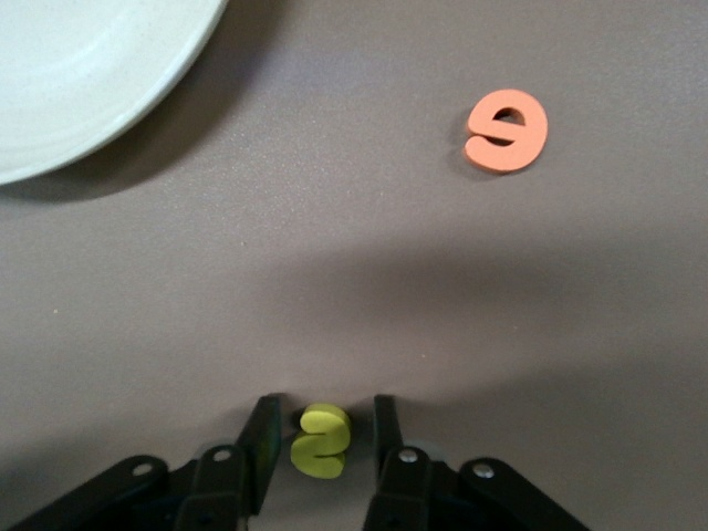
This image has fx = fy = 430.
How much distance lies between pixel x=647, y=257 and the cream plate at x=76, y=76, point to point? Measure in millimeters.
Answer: 209 millimeters
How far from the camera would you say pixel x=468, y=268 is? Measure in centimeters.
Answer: 15.1 centimeters
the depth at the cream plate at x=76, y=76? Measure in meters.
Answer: 0.149 meters
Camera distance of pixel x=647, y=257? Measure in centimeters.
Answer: 14.7 centimeters
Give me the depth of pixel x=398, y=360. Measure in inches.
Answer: 6.1 inches
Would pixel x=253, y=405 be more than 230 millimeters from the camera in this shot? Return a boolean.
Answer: false
